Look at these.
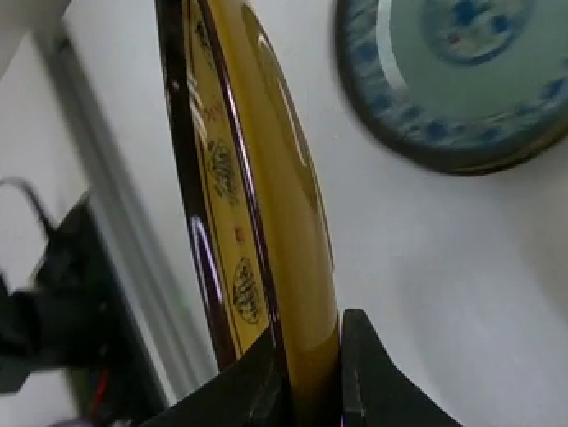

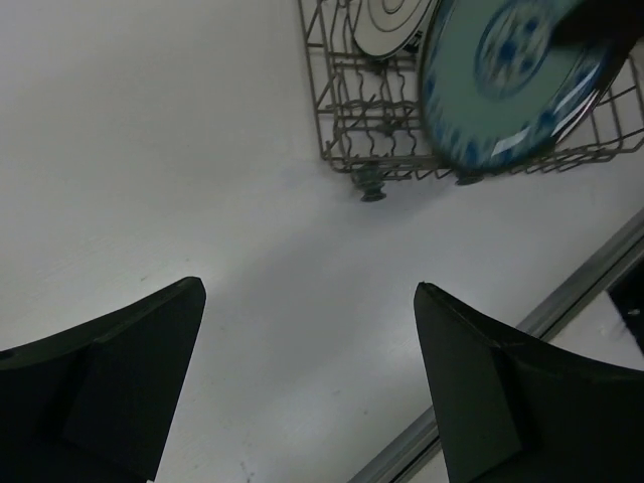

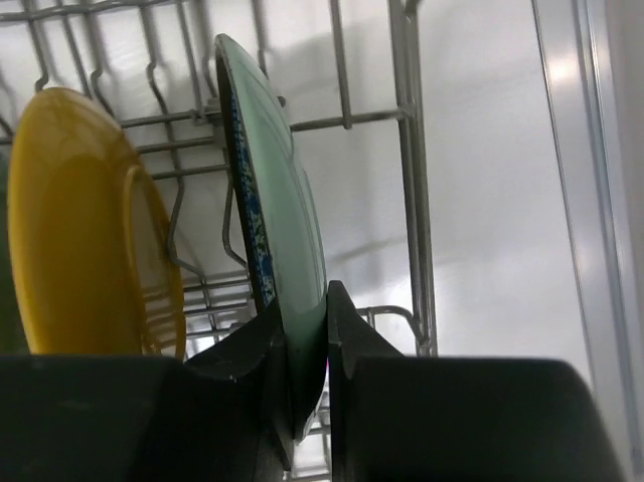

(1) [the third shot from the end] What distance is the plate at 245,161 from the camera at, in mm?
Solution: about 110 mm
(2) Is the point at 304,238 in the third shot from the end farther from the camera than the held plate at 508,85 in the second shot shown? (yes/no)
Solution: no
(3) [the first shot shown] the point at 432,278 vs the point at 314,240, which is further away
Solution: the point at 432,278
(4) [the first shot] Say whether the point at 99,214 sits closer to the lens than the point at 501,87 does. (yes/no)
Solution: no
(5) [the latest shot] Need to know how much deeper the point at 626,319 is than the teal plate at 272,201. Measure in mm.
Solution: about 175 mm
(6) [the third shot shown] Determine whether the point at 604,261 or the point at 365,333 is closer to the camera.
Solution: the point at 365,333
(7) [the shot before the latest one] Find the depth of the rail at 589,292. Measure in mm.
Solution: about 547 mm
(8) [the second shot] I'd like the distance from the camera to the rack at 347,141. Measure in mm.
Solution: about 475 mm
